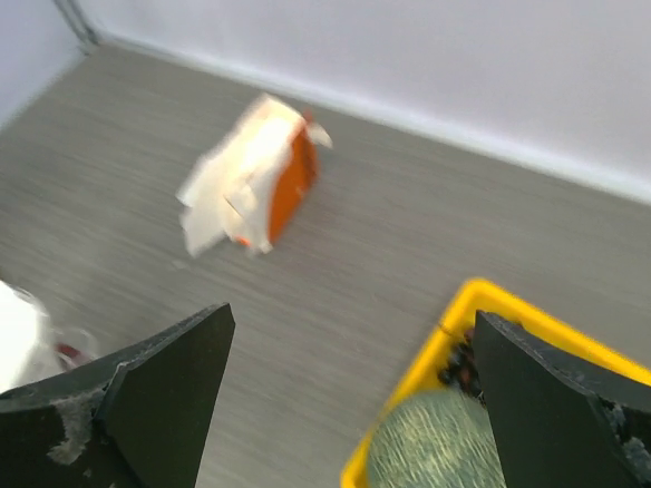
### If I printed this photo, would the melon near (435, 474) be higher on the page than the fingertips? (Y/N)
N.

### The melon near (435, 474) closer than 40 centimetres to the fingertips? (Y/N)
Y.

